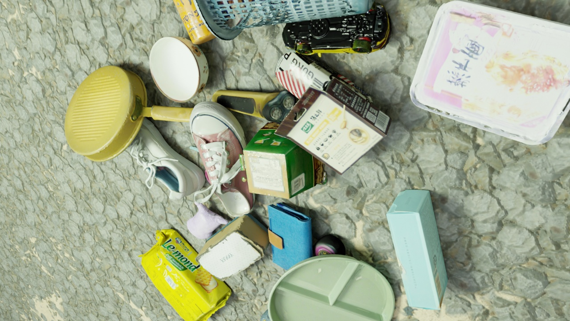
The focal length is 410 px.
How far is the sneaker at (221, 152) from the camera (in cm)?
73.6
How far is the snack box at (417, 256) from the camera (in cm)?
63.8
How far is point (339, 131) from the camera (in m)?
0.568
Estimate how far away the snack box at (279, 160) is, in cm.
68.1
